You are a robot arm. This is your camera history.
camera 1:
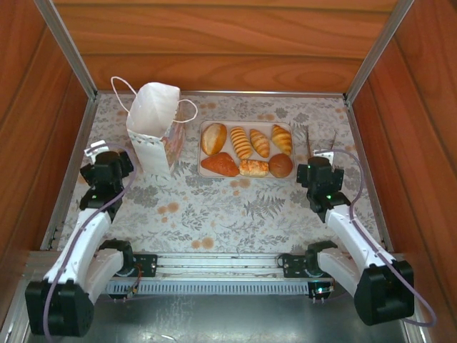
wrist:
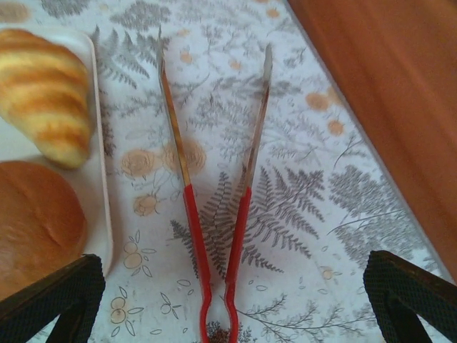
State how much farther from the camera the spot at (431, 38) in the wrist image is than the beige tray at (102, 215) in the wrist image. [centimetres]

roughly 6.5 cm

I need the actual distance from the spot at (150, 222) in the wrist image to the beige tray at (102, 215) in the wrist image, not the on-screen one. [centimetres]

roughly 3.6 cm

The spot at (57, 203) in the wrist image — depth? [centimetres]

roughly 17.1 cm

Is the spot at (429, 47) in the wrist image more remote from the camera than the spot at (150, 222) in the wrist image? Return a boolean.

true

